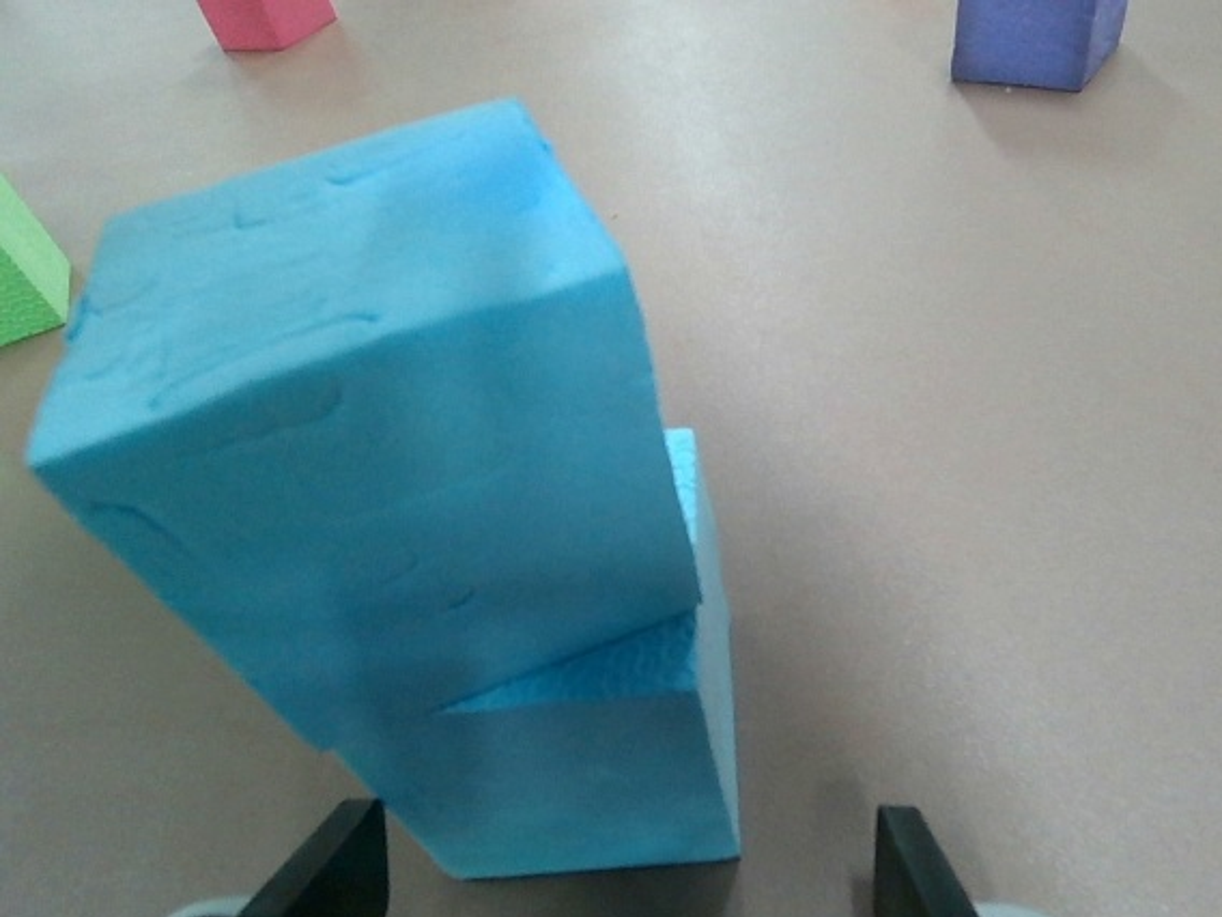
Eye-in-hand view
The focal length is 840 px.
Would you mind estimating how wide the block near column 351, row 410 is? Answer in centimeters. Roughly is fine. 6 cm
